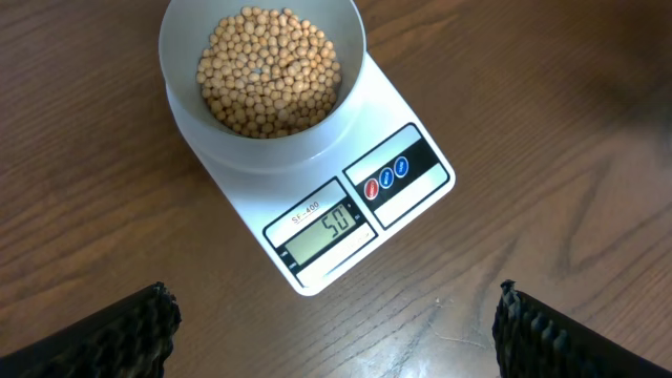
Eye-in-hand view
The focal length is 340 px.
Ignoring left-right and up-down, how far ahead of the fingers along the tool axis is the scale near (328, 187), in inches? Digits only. 6.1
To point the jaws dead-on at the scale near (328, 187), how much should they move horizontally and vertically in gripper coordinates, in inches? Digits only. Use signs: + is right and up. (-0.3, -1.4)
